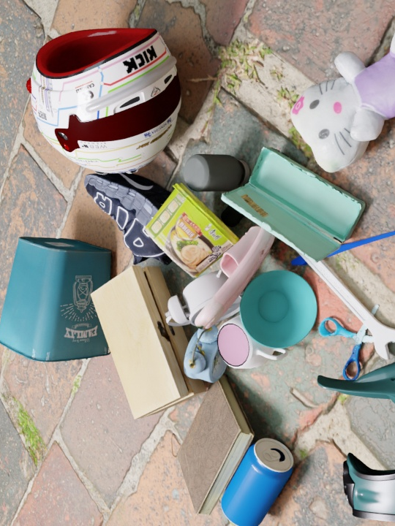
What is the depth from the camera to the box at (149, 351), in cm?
120.7
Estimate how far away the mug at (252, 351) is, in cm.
108.5
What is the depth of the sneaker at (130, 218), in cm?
125.4
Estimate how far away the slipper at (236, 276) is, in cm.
102.1
